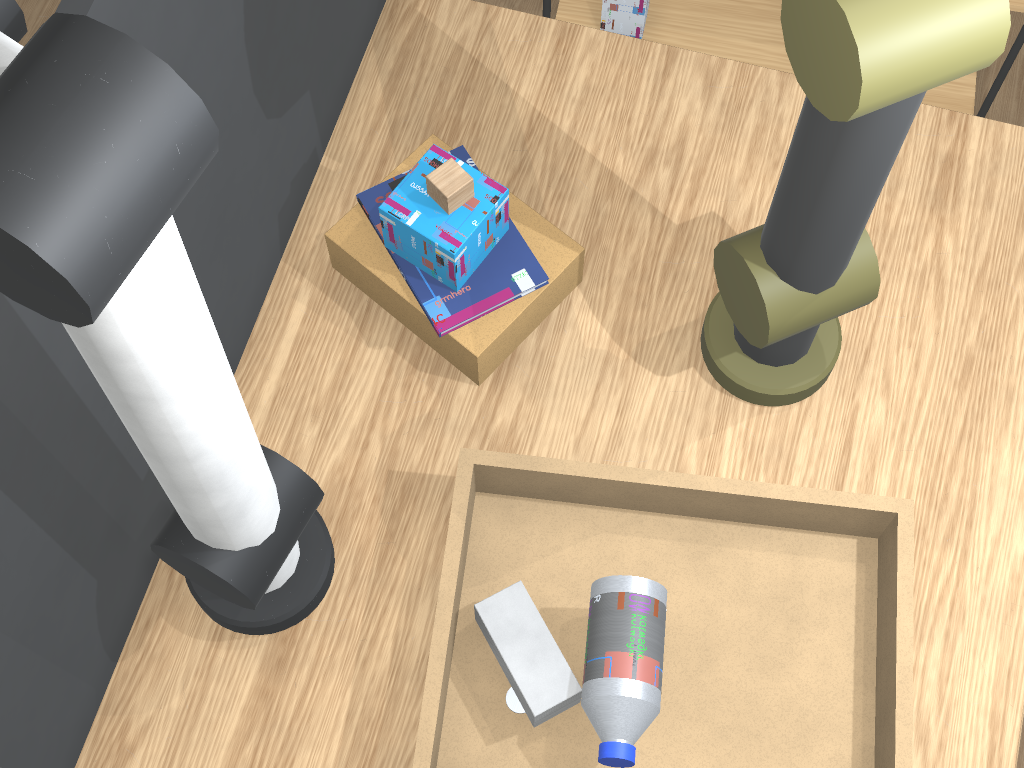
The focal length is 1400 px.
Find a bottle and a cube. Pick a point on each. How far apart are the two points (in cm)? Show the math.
Bottle: at (623, 663), depth ≈ 114.4 cm
Cube: at (450, 186), depth ≈ 123.3 cm
Offset in the image plane ≈ 42.8 cm
Depth offset = 123.3 - 114.4 = 8.9 cm
Total distance = sqrt(offset in the image plane^2 + depth offset^2) = sqrt(42.8^2 + 8.9^2) = 43.7 cm
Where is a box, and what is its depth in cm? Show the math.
Location: (440, 231)
Opposite edges: (397, 186), (493, 247)
Size in pixels = sqrt((493 - 397)^2 + (247 - 186)^2) = 114 px
True size ≈ 10.8 cm
Distance from the camera = focal length * true size / size in pixels = 1400 * 10.8 / 114 = 132.6 cm
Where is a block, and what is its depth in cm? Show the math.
Location: (527, 653)
Opposite edges: (495, 594), (560, 712)
Size in pixels = sqrt((560 - 495)^2 + (712 - 594)^2) = 135 px
True size ≈ 11.4 cm
Distance from the camera = focal length * true size / size in pixels = 1400 * 11.4 / 135 = 118.2 cm
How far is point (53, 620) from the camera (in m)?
1.074
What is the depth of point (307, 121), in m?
1.375
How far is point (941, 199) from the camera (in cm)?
143.4
